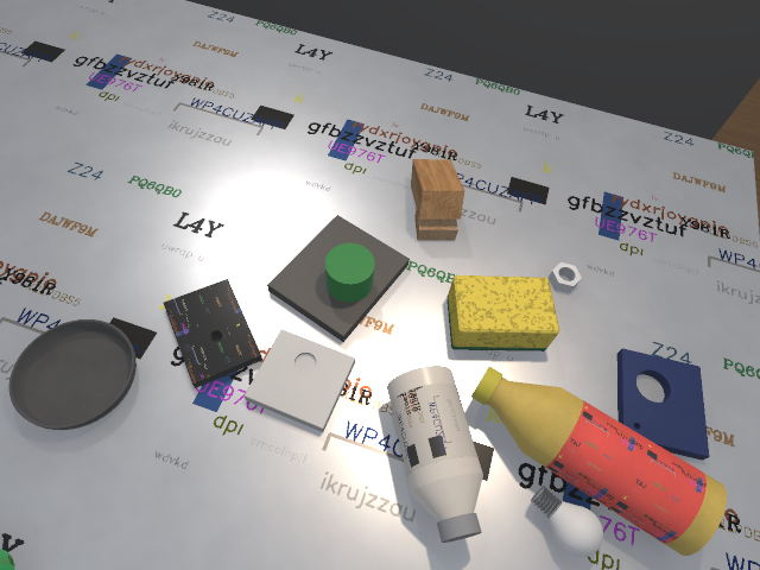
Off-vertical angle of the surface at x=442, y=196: 25 deg
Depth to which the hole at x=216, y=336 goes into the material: 0.8cm
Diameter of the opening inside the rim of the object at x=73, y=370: 9.3cm
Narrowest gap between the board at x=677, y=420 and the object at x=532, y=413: 1.2cm
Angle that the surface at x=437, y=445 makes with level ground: 12 deg
